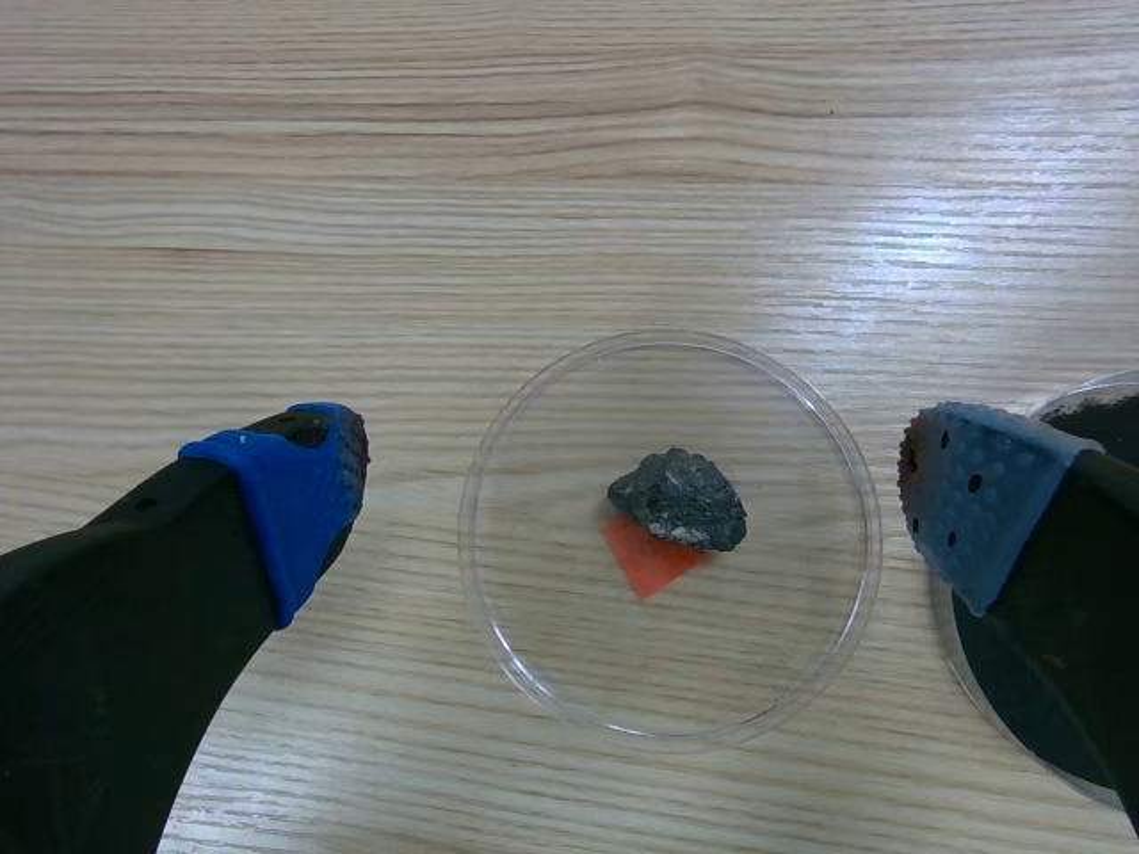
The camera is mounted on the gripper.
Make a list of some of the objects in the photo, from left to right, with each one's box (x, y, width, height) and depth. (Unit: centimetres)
- clear petri dish: [459, 331, 422, 420]; 16.2 cm
- red paper piece: [603, 516, 111, 84]; 16.7 cm
- black rock: [609, 448, 138, 104]; 14.8 cm
- clear petri dish: [929, 372, 210, 438]; 14.8 cm

